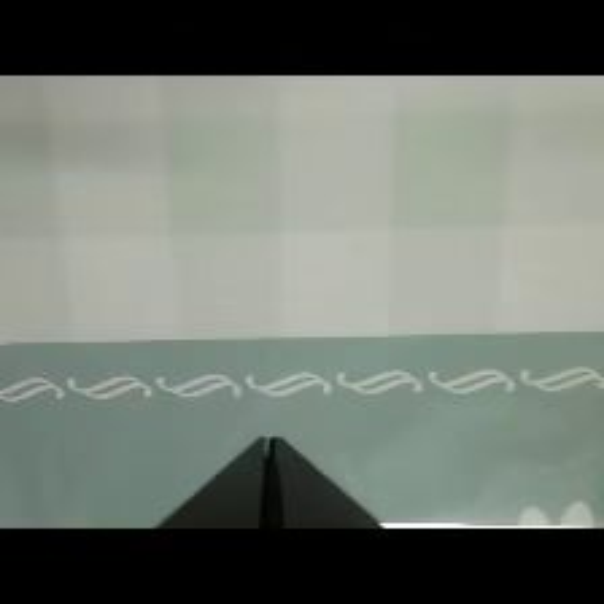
| depth reading for point column 82, row 138 | 22.5 centimetres |
| camera depth of point column 190, row 333 | 24.9 centimetres |
| spatial distance point column 529, row 117 to point column 200, row 308 | 14.0 centimetres |
| nearer of point column 529, row 117 and point column 144, row 492 | point column 529, row 117 |
